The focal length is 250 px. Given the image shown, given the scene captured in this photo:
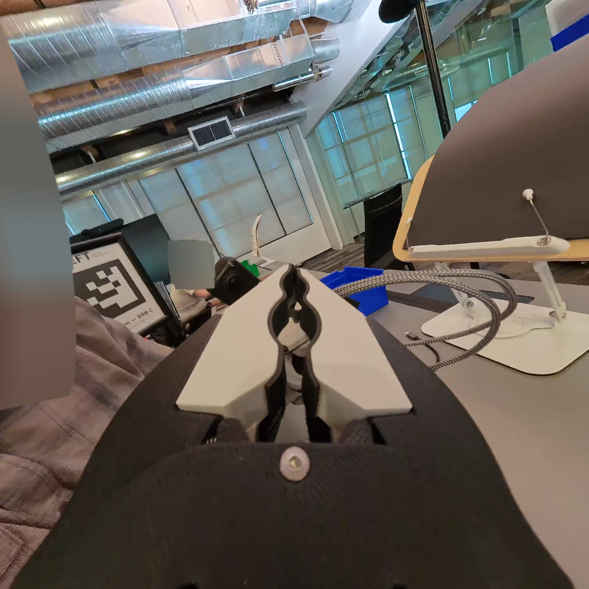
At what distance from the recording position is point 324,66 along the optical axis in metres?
3.67

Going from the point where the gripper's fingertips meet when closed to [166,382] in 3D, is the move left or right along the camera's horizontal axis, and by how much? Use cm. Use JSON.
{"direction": "left", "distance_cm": 3.6}

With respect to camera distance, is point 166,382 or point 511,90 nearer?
point 166,382

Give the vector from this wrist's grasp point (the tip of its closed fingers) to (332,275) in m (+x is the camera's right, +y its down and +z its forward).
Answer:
(0.128, -0.051, 0.694)

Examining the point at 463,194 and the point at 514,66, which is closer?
the point at 463,194

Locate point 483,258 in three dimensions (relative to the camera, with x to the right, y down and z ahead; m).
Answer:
(0.281, -0.054, 0.368)

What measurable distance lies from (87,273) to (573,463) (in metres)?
0.96

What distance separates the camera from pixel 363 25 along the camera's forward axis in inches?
113.47

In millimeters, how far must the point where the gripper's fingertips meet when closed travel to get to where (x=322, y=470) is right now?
115

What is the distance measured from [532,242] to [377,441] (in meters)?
0.38

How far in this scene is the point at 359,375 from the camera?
0.07 metres

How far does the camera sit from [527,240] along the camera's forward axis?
30.6 cm

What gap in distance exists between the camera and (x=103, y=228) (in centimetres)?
320.9

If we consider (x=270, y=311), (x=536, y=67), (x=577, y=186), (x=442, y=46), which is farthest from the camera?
(x=442, y=46)

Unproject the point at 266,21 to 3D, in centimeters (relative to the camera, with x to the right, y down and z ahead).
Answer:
(-27.2, -264.9, 239.9)

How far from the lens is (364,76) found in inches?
162.32

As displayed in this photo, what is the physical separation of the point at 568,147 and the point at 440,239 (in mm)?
177

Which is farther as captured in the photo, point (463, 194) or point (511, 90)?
point (511, 90)

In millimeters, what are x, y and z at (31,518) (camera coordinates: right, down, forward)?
(-217, 185, 204)

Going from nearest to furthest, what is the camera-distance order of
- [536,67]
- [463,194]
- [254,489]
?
[254,489] → [463,194] → [536,67]

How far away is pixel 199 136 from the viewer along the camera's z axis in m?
4.00

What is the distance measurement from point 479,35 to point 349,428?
18.898 feet

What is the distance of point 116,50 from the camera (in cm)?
205.0

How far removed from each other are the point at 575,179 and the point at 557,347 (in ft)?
0.74

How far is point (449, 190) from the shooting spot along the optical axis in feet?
1.48

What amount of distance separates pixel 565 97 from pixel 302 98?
5.37m

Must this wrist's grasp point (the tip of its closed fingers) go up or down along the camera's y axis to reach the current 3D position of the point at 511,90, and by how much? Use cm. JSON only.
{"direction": "up", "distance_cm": 36.1}
